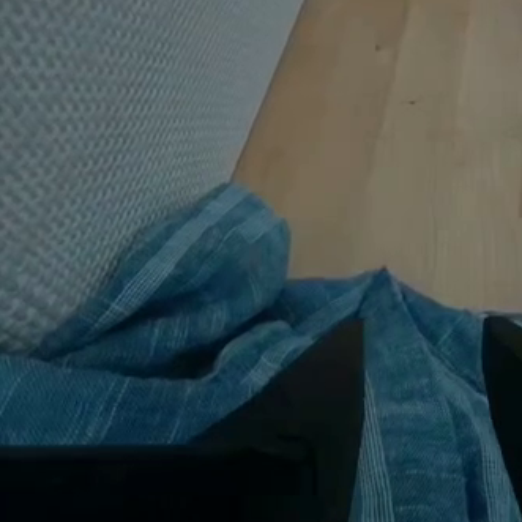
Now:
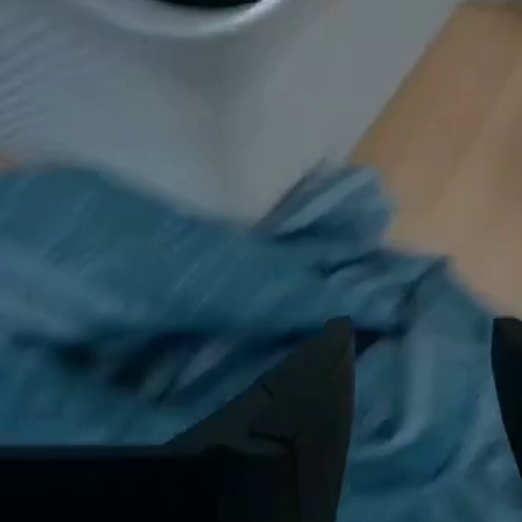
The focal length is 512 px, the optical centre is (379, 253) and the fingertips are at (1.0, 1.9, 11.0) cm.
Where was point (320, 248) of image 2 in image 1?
[181, 328]
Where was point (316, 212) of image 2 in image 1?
[163, 269]
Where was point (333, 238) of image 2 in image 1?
[202, 304]
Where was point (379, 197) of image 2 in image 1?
[266, 211]
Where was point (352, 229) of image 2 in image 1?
[235, 269]
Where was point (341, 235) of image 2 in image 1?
[216, 291]
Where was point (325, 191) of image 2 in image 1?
[179, 229]
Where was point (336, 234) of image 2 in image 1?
[206, 292]
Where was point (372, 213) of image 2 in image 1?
[261, 236]
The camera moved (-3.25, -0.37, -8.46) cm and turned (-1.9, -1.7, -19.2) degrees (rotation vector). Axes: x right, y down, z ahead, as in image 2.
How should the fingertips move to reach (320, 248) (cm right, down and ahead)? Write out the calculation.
In image 1: (181, 328)
Lens distortion: small
Without the rotation = (181, 328) rotated by (1.9, 1.7, 19.2) degrees = (188, 245)
Shift in x = 188 - 320 = -132 px
Pixels from centre = 188 - 379 = -191 px
Depth = (focal length * move right - pixels from centre * move ahead) / shift = (512 * (-3.25) - (-191) * (-8.46)) / (-132) = (-1664 - 1615.86) / (-132) = -3279.86 / (-132) = 24.8 cm
Right of the camera = (x - centre x) * depth / focal length = (320 - 379) * 24.8 / 512 = -2.9 cm
Down from the camera = (y - centre y) * depth / focal length = (248 - 253) * 24.8 / 512 = -0.2 cm
Offset = (right, down, depth) - fingertips = (-2.9, -0.2, 24.8) - (1.0, 1.9, 11.0) = (-3.9, -2.1, 13.8) cm
Would closing now pinch that exact spot? no
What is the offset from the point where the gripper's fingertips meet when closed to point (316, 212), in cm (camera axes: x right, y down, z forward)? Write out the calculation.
In image 1: (163, 269)
Lens distortion: small
Without the rotation = (163, 269) rotated by (1.9, 1.7, 19.2) degrees = (189, 184)
Shift in x = 189 - 316 = -127 px
Pixels from centre = 189 - 379 = -190 px
Depth = (focal length * move right - pixels from centre * move ahead) / shift = (512 * (-3.25) - (-190) * (-8.46)) / (-127) = (-1664 - 1607.4) / (-127) = -3271.4 / (-127) = 25.8 cm
Right of the camera = (x - centre x) * depth / focal length = (316 - 379) * 25.8 / 512 = -3.2 cm
Down from the camera = (y - centre y) * depth / focal length = (212 - 253) * 25.8 / 512 = -2.1 cm
Offset = (right, down, depth) - fingertips = (-3.2, -2.1, 25.8) - (1.0, 1.9, 11.0) = (-4.2, -4.0, 14.8) cm
Would closing now pinch that exact spot? no
